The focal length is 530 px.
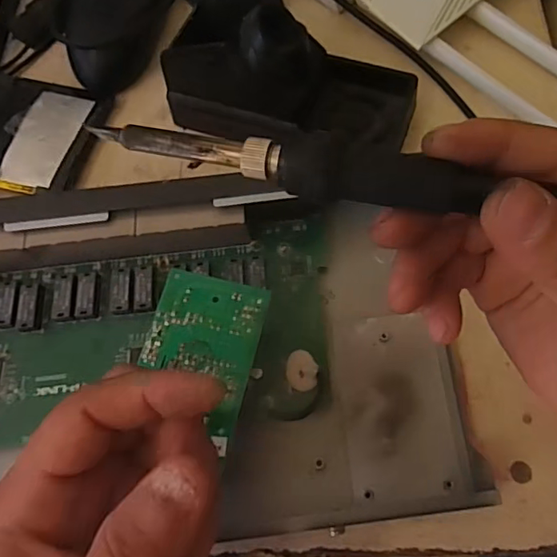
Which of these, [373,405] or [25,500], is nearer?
[25,500]

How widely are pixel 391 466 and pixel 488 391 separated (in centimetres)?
6.4

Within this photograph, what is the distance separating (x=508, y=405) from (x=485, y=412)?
1.3 centimetres

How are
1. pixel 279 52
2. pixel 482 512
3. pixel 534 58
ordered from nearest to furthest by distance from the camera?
1. pixel 482 512
2. pixel 279 52
3. pixel 534 58

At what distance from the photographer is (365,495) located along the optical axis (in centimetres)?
25.8

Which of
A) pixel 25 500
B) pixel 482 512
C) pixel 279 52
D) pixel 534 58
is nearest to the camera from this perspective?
pixel 25 500

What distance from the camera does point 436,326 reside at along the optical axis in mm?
177

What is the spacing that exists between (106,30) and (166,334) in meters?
0.227

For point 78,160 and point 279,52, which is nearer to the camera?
point 279,52

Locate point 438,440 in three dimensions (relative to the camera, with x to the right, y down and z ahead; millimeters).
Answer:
(82, 82, 267)

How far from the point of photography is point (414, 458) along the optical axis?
0.264 meters

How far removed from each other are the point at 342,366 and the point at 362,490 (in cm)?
6.0

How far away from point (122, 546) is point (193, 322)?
125 mm

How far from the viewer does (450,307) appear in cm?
18.1

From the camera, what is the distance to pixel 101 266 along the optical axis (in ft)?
1.020

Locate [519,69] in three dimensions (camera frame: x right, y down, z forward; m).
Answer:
(0.167, -0.145, 0.345)

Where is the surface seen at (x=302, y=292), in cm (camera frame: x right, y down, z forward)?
(1.4, 0.7, 29.7)

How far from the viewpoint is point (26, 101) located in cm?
36.0

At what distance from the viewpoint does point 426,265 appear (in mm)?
176

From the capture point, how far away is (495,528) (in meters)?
0.250

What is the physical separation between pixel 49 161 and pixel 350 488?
257mm

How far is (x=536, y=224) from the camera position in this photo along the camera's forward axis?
5.26 inches

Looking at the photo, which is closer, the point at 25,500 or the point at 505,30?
the point at 25,500
